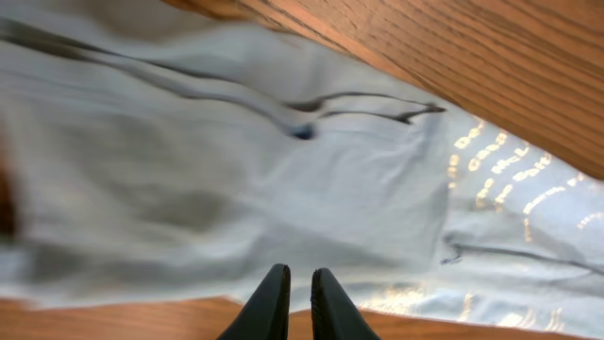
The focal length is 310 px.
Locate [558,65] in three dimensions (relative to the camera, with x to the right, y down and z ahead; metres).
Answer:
(0.145, -0.060, 0.172)

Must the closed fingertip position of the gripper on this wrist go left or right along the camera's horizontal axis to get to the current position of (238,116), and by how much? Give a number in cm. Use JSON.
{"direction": "left", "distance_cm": 3.1}

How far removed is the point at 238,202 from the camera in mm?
175

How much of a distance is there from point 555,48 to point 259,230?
7.74 inches

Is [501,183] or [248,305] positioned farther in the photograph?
[501,183]

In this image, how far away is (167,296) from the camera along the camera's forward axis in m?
0.198

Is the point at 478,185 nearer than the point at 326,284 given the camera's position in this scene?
No

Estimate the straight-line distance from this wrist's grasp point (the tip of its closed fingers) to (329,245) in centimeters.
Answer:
11.1

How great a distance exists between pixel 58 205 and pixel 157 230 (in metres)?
0.049

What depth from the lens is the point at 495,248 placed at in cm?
23.8

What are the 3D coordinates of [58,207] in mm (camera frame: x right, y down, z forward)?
(-126, 19, 156)

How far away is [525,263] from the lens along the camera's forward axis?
0.826ft

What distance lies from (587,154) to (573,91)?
0.186 feet

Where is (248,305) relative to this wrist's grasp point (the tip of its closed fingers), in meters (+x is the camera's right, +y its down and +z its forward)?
(-0.011, -0.004, -0.029)

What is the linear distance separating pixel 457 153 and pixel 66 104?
0.207 meters

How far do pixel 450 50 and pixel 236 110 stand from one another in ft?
0.371

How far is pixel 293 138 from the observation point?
16.3cm

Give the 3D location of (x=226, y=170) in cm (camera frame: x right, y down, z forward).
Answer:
(-4.1, 0.0, 16.4)

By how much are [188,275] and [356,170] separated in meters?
0.123

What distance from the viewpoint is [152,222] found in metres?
0.170

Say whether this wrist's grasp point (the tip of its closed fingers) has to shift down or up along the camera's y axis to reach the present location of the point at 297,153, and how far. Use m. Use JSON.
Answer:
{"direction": "up", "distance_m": 0.043}

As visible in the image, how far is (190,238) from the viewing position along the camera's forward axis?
0.180m

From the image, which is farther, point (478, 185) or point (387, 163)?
point (478, 185)

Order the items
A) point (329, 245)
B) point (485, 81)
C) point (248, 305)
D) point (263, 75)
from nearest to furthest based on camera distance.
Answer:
point (248, 305), point (263, 75), point (485, 81), point (329, 245)

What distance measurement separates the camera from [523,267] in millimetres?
254

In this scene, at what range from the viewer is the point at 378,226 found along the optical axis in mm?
204

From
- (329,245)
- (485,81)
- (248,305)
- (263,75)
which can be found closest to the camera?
(248,305)
